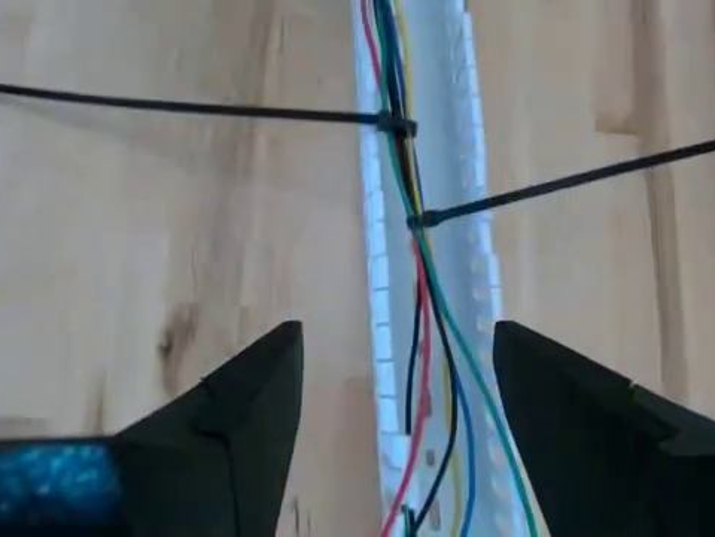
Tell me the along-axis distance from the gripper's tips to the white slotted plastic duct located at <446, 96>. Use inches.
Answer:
6.4
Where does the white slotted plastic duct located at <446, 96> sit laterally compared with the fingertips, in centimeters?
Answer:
3.1 to the right
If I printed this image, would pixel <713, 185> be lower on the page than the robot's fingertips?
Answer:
no
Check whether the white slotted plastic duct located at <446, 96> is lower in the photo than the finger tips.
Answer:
no
